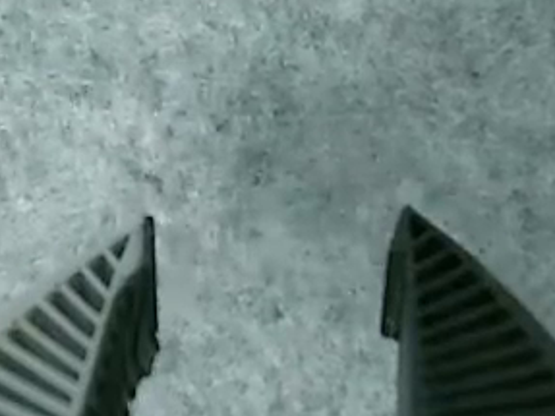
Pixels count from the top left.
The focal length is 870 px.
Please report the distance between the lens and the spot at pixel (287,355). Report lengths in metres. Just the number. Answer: 0.16
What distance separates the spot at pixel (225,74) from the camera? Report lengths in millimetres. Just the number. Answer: 152
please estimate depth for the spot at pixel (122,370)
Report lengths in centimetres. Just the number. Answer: 11
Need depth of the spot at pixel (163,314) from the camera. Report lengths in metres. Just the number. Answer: 0.16
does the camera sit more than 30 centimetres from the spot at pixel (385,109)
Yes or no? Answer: no
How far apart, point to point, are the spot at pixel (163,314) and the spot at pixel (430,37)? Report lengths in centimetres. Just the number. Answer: 7
